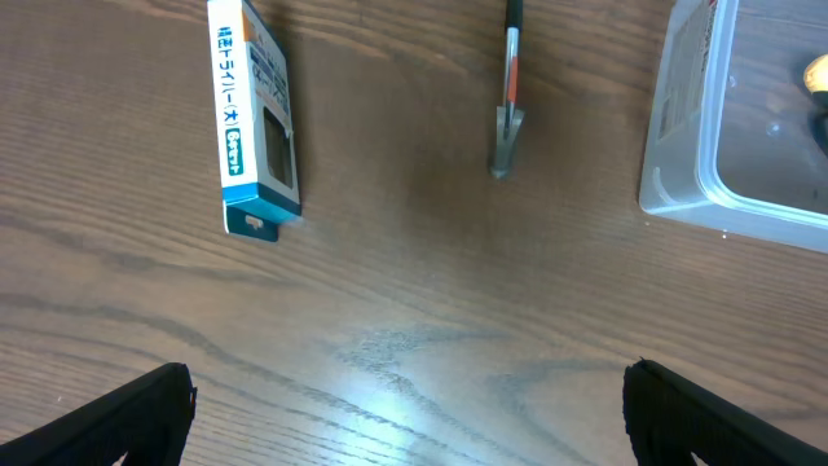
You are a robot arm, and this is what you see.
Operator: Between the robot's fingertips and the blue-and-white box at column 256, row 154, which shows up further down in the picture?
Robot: The robot's fingertips
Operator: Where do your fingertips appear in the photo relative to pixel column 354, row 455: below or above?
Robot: Above
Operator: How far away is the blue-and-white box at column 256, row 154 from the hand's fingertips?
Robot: Around 186 mm
